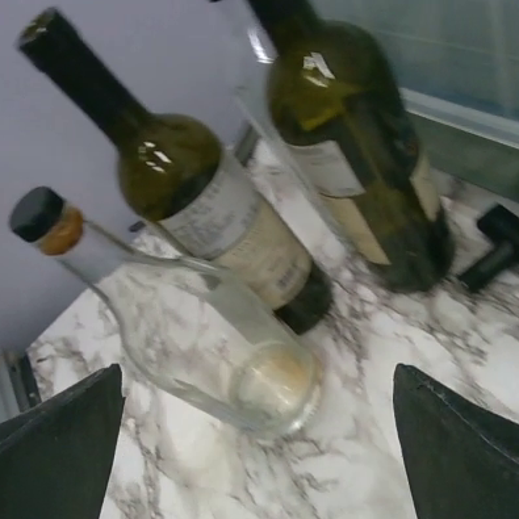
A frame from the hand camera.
Query: Putting the wine bottle at (183,183) into the spot the black cap at (40,209) currently occupies means moving it which way in the image, left or right?
Result: left
Query: Counting objects from the left edge of the photo, would the wine bottle at (183,183) be counted before the black cap at (40,209)?
Result: no
